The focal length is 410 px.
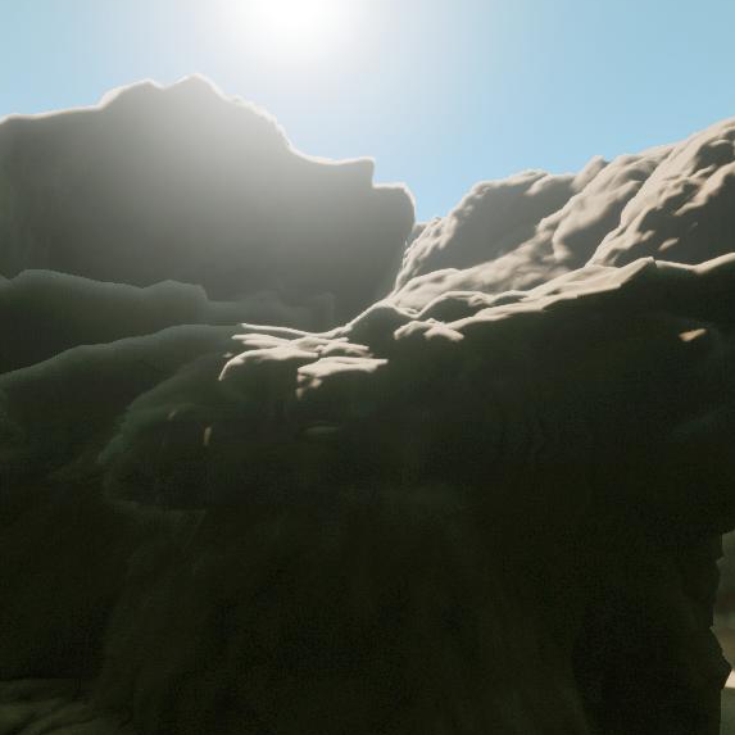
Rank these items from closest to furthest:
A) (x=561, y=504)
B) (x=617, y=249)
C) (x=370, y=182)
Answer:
(x=561, y=504) → (x=370, y=182) → (x=617, y=249)

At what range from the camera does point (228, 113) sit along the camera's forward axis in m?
36.9

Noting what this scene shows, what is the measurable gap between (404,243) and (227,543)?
139ft

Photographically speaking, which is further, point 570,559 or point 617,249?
point 617,249

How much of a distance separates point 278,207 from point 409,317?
28.1 metres

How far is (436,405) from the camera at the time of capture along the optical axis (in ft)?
42.2

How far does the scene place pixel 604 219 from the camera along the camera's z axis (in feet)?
222

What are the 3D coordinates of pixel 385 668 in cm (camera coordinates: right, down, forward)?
(38, 616, 815)

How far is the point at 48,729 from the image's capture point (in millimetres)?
8068

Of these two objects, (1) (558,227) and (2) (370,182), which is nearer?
(2) (370,182)

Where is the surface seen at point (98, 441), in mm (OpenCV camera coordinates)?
(-8186, 2292, 12698)

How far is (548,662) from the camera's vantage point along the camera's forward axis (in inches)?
349

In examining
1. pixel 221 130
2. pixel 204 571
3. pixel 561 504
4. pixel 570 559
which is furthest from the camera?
pixel 221 130

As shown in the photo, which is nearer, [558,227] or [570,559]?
[570,559]

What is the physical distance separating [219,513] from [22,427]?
31.2 feet

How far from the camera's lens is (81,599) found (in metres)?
10.8

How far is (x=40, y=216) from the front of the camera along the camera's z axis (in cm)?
3052

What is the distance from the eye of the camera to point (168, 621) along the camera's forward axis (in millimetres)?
8805

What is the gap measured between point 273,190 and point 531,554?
3661 centimetres

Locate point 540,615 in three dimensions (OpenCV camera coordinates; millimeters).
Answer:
(4252, 6076, 9723)

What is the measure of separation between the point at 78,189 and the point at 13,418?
2421 centimetres

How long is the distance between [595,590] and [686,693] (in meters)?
2.74

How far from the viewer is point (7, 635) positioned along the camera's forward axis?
10.8m
